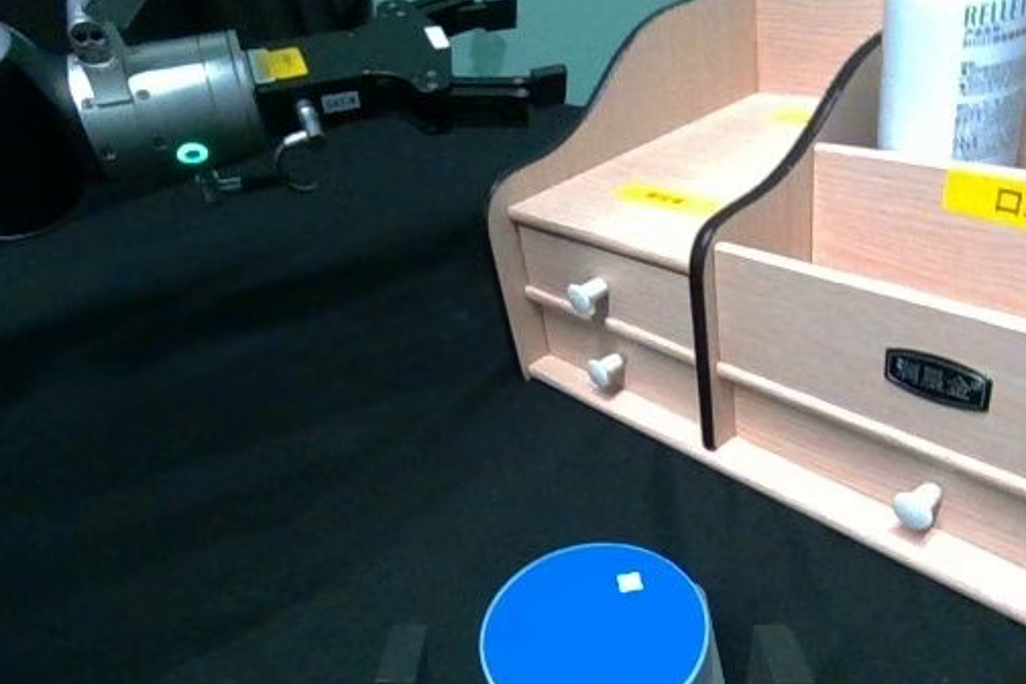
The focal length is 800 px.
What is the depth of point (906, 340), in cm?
22.3
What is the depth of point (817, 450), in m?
0.28
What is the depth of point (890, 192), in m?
0.27
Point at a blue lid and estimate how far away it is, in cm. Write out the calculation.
Pixel: (595, 636)
Opposite edges: (481, 636), (709, 636)
Apparent size = 709 - 481 = 228 px
Actual size: about 5.3 cm
Depth = focal length * actual size / apparent size = 800 * 5.3 / 228 = 18.6 cm
